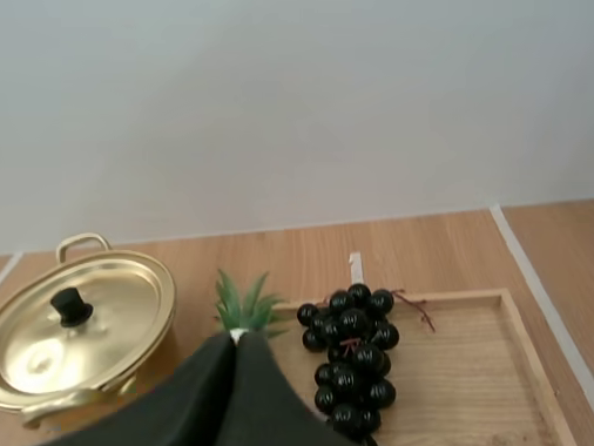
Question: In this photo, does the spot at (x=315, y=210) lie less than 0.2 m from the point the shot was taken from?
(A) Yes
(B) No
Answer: B

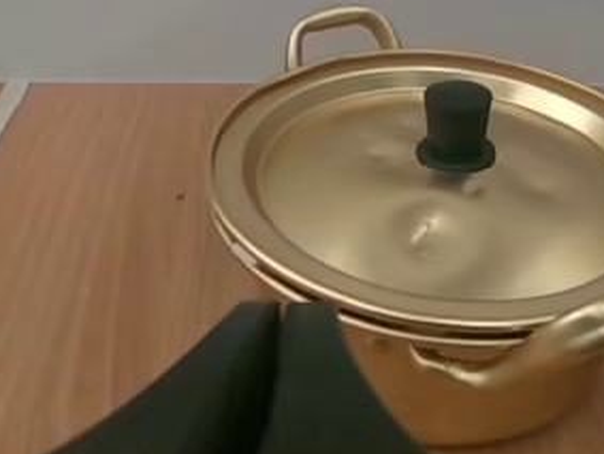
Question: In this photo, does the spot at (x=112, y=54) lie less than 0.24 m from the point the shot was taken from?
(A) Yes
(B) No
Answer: B

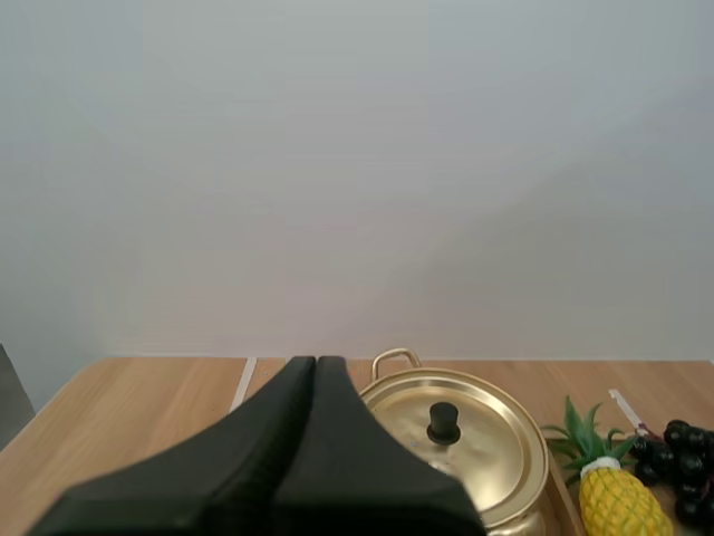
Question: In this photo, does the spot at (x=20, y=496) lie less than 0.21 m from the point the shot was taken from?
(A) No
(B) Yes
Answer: A

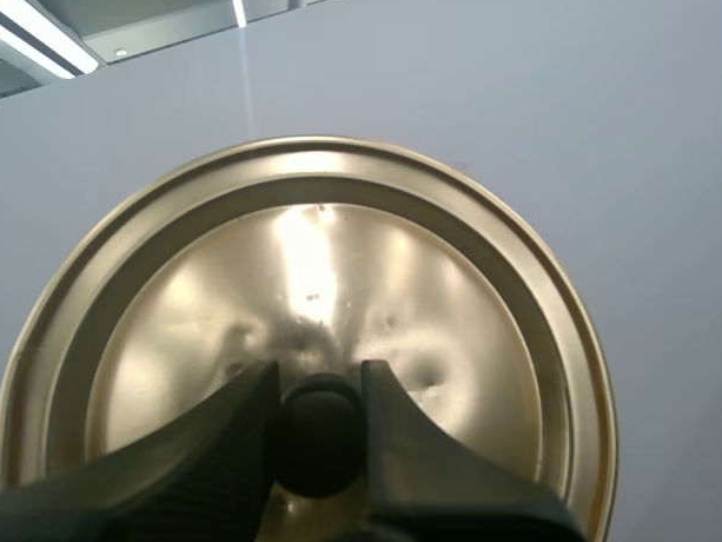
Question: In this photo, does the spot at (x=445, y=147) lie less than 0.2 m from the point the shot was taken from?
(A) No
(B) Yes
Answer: A

